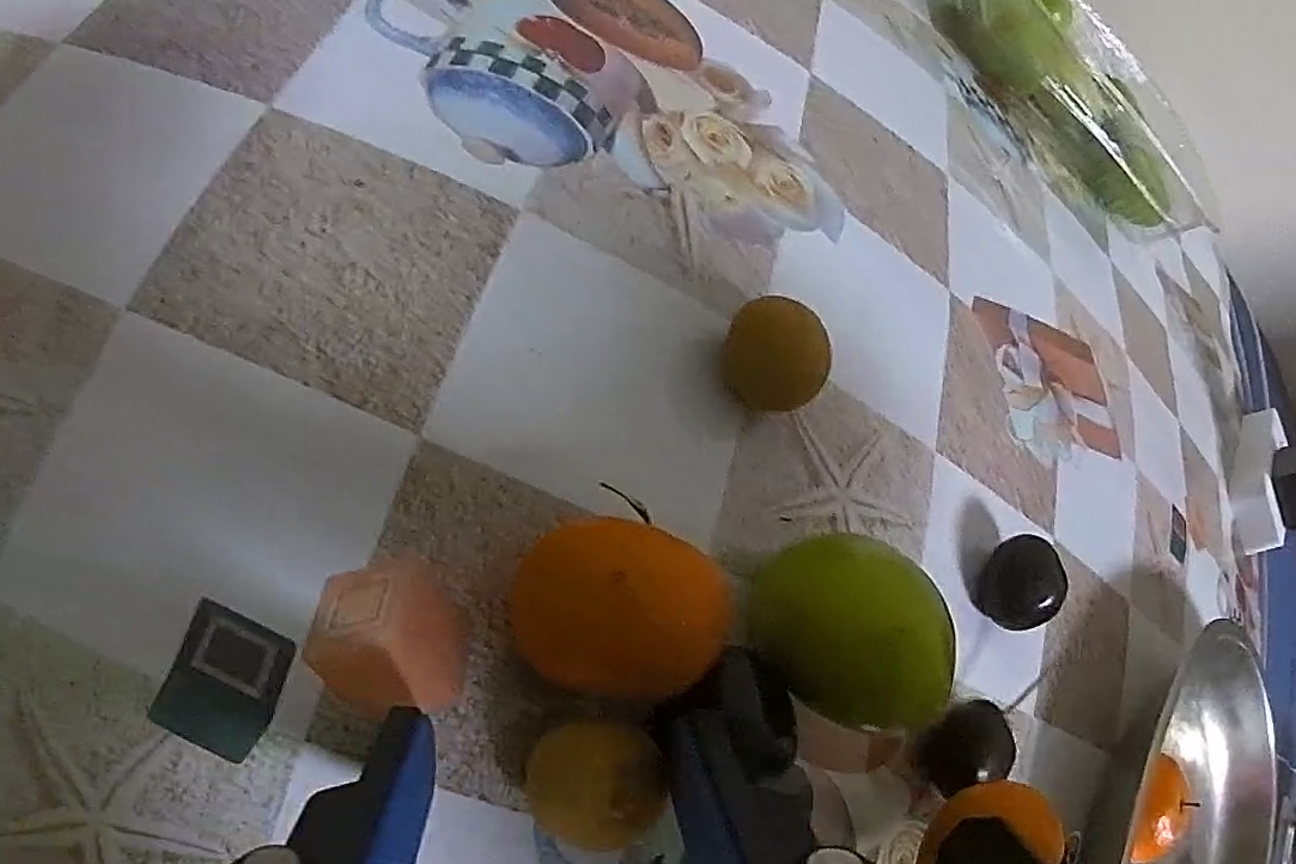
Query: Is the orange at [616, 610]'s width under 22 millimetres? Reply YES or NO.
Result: NO
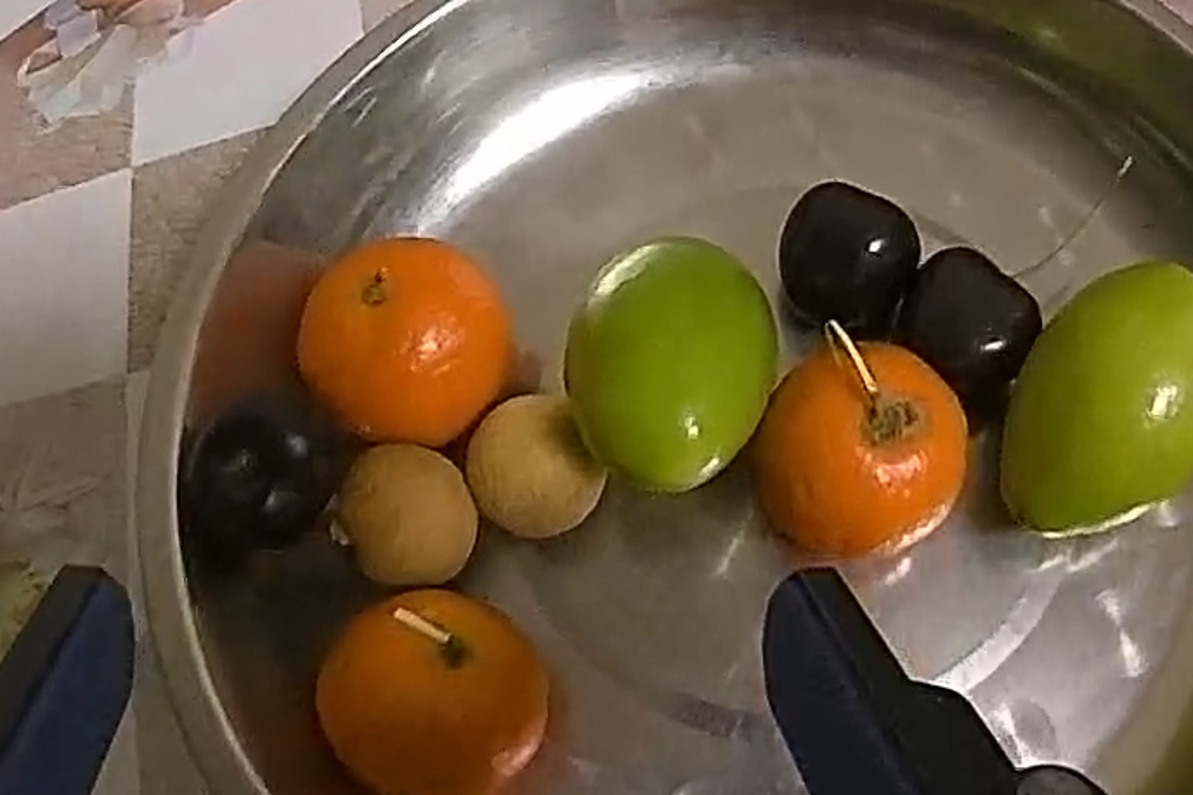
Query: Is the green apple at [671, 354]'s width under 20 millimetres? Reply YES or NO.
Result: NO
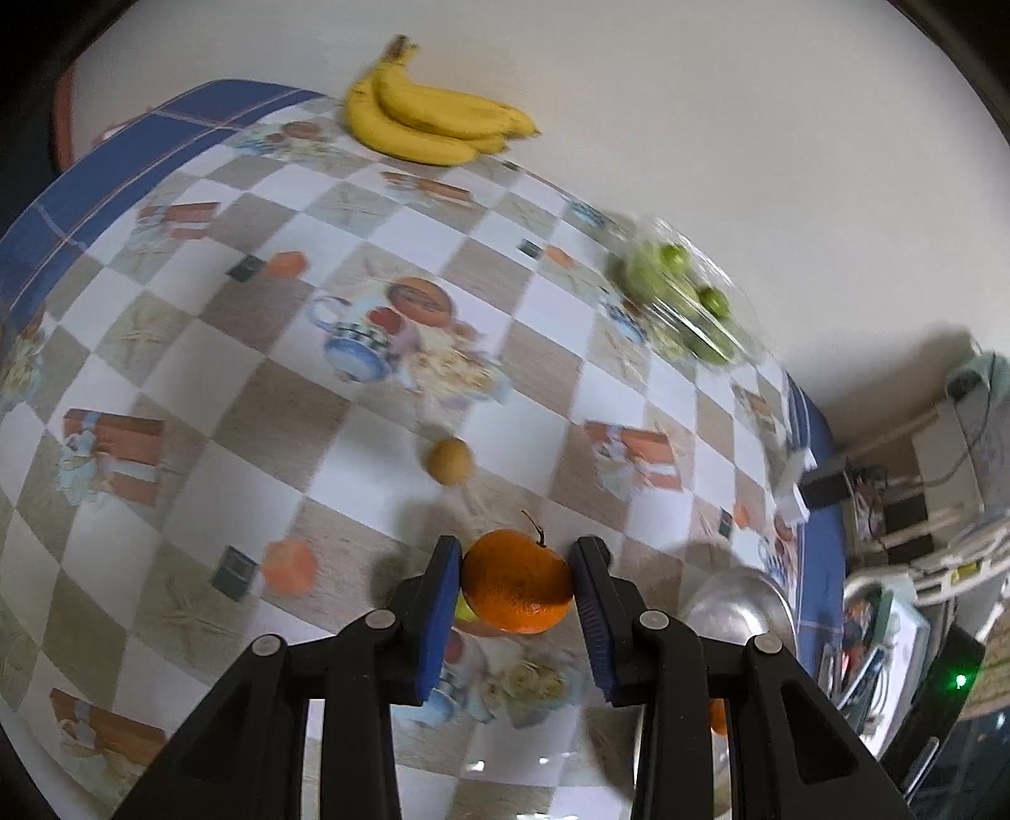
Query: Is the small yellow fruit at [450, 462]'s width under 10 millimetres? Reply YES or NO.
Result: NO
